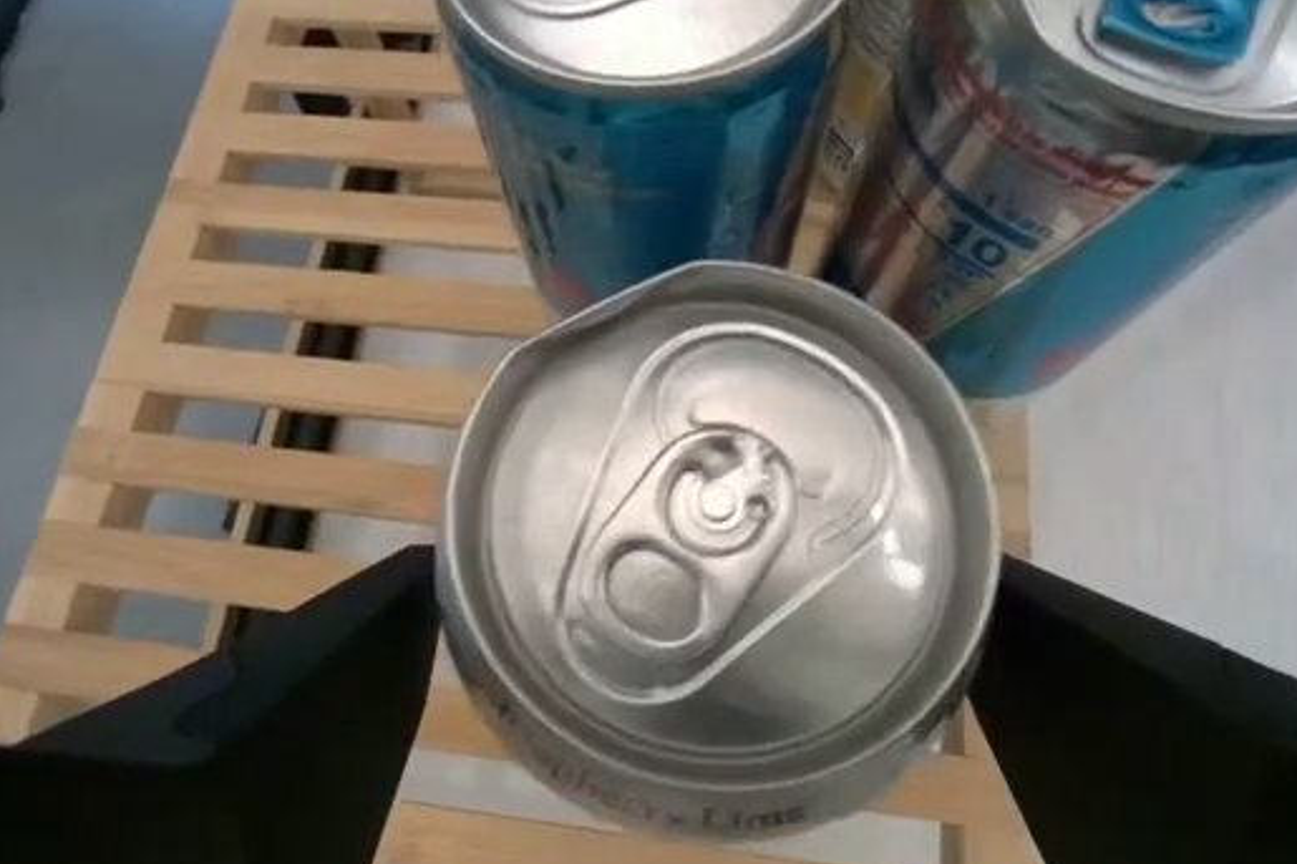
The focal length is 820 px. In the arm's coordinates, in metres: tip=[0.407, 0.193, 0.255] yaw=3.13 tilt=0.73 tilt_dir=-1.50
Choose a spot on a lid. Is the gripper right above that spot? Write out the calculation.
Lid: at (598, 28)
Where the gripper would land: (684, 578)
Error right in the picture ≈ -0.008 m
Error up in the picture ≈ 0.048 m
Picture right, in the arm's axes = (cos(yaw), sin(yaw)) = (cos(3.13), sin(3.13)) = (-1.000, 0.012)
Picture up, in the arm's axes = (-sin(yaw), cos(yaw)) = (-0.012, -1.000)
Move = error right × picture right + error up × picture up = -0.008 × (-1.000, 0.012) + 0.048 × (-0.012, -1.000) = (0.007, -0.048) m
Target = tip + move = (0.407, 0.193) + (0.007, -0.048) = (0.414, 0.145) m
Distance to move = √(0.007² + (-0.048)²) = 0.049 m
Lined up (within 0.02 m)? 0.049 ≥ 0.02, so no
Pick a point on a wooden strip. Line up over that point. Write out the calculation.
Wooden strip: at (258, 474)
Where the gripper would land: (684, 578)
Error right in the picture ≈ -0.108 m
Error up in the picture ≈ 0.046 m
Picture right, in the arm's axes = (cos(yaw), sin(yaw)) = (cos(3.13), sin(3.13)) = (-1.000, 0.012)
Picture up, in the arm's axes = (-sin(yaw), cos(yaw)) = (-0.012, -1.000)
Move = error right × picture right + error up × picture up = -0.108 × (-1.000, 0.012) + 0.046 × (-0.012, -1.000) = (0.107, -0.047) m
Target = tip + move = (0.407, 0.193) + (0.107, -0.047) = (0.514, 0.146) m
Distance to move = √(0.107² + (-0.047)²) = 0.117 m
Lined up to begin with (within 0.02 m)? 0.117 ≥ 0.02, so no
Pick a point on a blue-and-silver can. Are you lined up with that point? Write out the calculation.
Blue-and-silver can: at (648, 79)
Where the gripper would land: (684, 578)
Error right in the picture ≈ -0.002 m
Error up in the picture ≈ 0.041 m
Picture right, in the arm's axes = (cos(yaw), sin(yaw)) = (cos(3.13), sin(3.13)) = (-1.000, 0.012)
Picture up, in the arm's axes = (-sin(yaw), cos(yaw)) = (-0.012, -1.000)
Move = error right × picture right + error up × picture up = -0.002 × (-1.000, 0.012) + 0.041 × (-0.012, -1.000) = (0.002, -0.041) m
Target = tip + move = (0.407, 0.193) + (0.002, -0.041) = (0.409, 0.152) m
Distance to move = √(0.002² + (-0.041)²) = 0.041 m
Lined up (within 0.02 m)? 0.041 ≥ 0.02, so no
